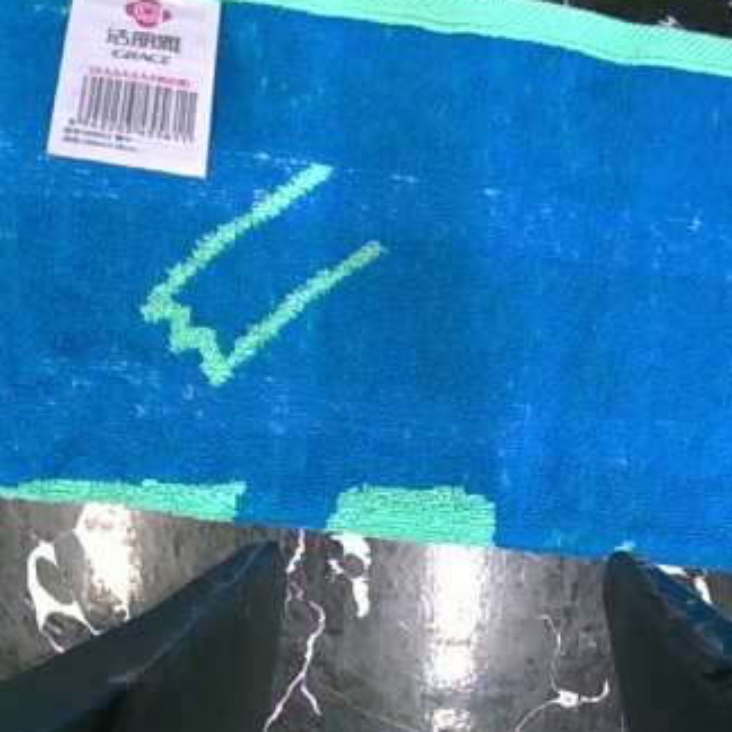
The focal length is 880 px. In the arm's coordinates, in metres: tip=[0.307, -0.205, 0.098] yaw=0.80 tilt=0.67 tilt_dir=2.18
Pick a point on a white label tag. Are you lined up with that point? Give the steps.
White label tag: pixel (138, 62)
Spot straight below the gripper: (401, 475)
Offset right in the image ≈ -0.060 m
Offset up in the image ≈ 0.098 m
Image right, in the arm's axes = (cos(yaw), sin(yaw)) = (cos(0.80), sin(0.80)) = (0.697, 0.717)
Image up, in the arm's axes = (-sin(yaw), cos(yaw)) = (-0.717, 0.697)
Move = offset right × image right + offset up × image up = -0.060 × (0.697, 0.717) + 0.098 × (-0.717, 0.697) = (-0.112, 0.025) m
Goal = tip + move = (0.307, -0.205) + (-0.112, 0.025) = (0.195, -0.180) m
Length of the move = √((-0.112)² + 0.025²) = 0.115 m
Lined up (within 0.02 m)? 0.115 ≥ 0.02, so no
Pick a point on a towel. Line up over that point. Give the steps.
Towel: pixel (513, 274)
Spot straight below the gripper: (401, 475)
Offset right in the image ≈ 0.028 m
Offset up in the image ≈ 0.050 m
Image right, in the arm's axes = (cos(yaw), sin(yaw)) = (cos(0.80), sin(0.80)) = (0.697, 0.717)
Image up, in the arm's axes = (-sin(yaw), cos(yaw)) = (-0.717, 0.697)
Move = offset right × image right + offset up × image up = 0.028 × (0.697, 0.717) + 0.050 × (-0.717, 0.697) = (-0.016, 0.055) m
Goal = tip + move = (0.307, -0.205) + (-0.016, 0.055) = (0.291, -0.150) m
Length of the move = √((-0.016)² + 0.055²) = 0.057 m
Already lined up (within 0.02 m)? 0.057 ≥ 0.02, so no
